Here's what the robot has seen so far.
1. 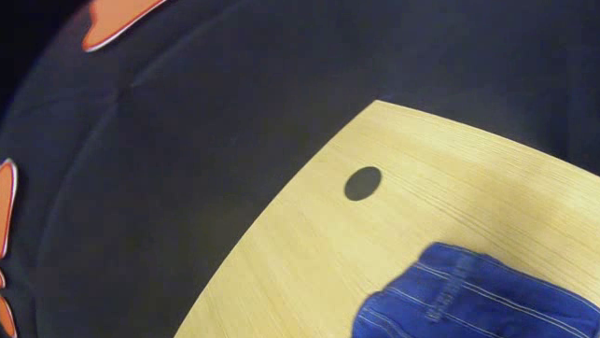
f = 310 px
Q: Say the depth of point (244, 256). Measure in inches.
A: Around 16.6 inches.
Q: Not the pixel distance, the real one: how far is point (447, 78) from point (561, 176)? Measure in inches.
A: About 12.0 inches.
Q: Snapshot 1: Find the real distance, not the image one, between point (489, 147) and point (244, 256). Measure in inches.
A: Somewhere around 14.1 inches.
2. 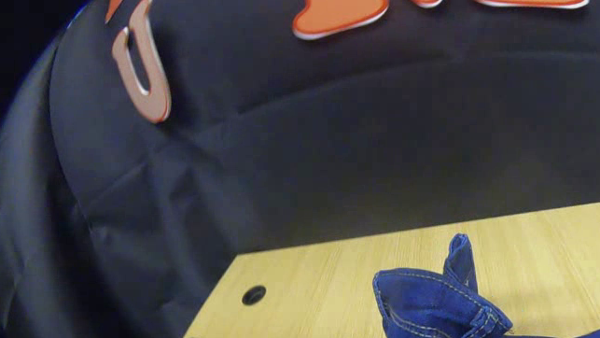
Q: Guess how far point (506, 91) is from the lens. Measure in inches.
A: The camera is 11.3 inches from point (506, 91).
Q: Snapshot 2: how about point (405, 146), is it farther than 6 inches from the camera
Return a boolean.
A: true
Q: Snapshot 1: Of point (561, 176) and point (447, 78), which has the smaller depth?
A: Point (561, 176), by the look of it.
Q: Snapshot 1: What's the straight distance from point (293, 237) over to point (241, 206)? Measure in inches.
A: It's about 4.3 inches.
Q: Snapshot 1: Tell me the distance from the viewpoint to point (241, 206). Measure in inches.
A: Point (241, 206) sits about 17.1 inches away.
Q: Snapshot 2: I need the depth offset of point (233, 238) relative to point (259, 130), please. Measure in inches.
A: by 5.8 inches
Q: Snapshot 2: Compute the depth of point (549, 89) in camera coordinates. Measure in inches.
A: About 10.3 inches from the camera.
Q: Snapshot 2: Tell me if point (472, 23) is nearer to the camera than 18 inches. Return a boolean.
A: true
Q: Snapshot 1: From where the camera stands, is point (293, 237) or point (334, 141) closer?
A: Point (293, 237) is the nearer one.
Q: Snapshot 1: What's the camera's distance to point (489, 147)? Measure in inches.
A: 10.4 inches, roughly.
